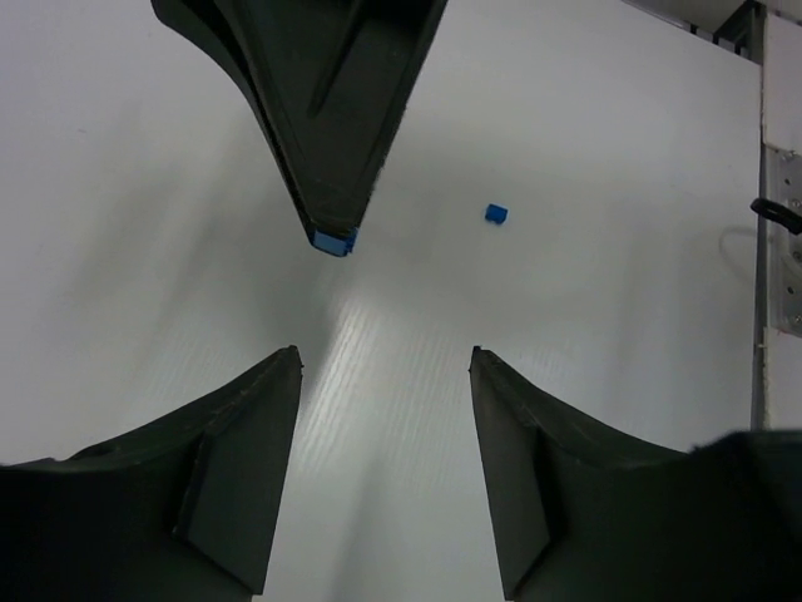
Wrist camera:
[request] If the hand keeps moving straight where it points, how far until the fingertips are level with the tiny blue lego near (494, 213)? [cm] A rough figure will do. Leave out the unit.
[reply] 22
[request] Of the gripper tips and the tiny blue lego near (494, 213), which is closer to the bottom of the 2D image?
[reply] the gripper tips
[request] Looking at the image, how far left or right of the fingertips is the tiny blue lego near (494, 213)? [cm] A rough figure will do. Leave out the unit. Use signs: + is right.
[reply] +8
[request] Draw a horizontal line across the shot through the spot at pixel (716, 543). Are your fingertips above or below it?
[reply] above
